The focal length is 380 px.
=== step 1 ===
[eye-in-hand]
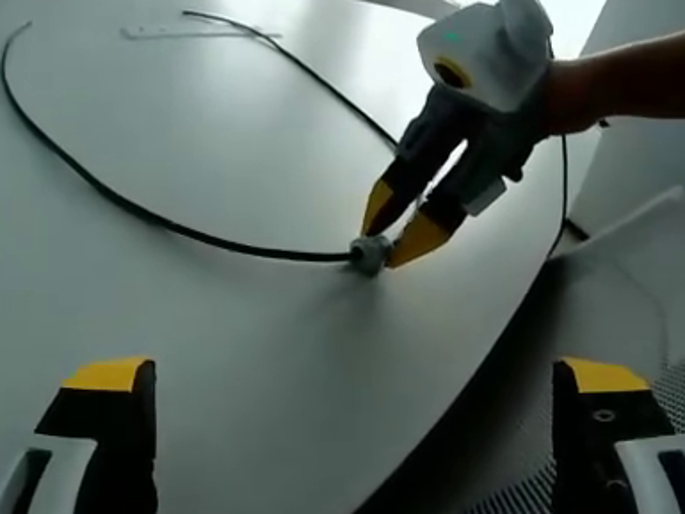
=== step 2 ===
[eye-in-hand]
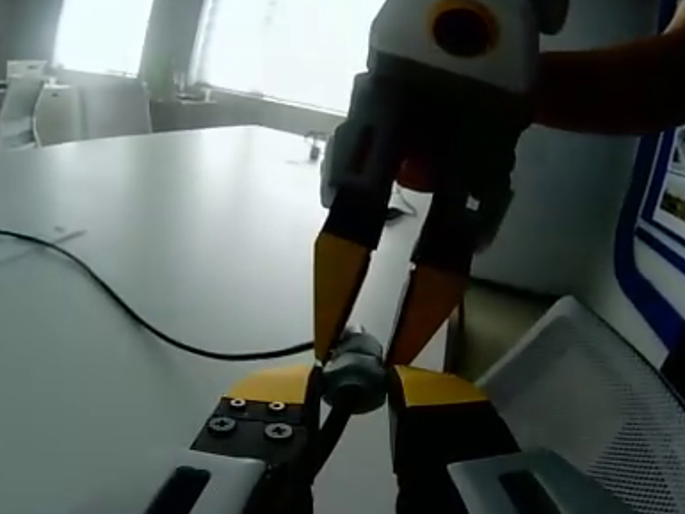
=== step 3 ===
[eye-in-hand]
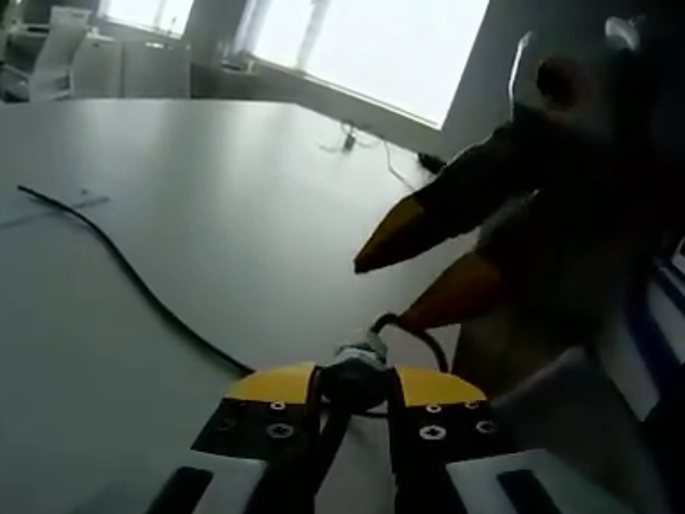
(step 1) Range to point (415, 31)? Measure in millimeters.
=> about 1210 mm
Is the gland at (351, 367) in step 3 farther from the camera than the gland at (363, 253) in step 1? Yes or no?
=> no
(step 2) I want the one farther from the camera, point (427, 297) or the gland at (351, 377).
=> point (427, 297)
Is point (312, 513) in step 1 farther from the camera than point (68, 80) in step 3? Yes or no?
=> no
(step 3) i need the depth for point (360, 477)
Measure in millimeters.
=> about 301 mm
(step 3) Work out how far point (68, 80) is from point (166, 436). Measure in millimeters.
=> about 2899 mm
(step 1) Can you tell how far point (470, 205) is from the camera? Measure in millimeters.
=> about 235 mm
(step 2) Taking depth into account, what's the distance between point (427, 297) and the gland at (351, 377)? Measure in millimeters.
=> about 44 mm
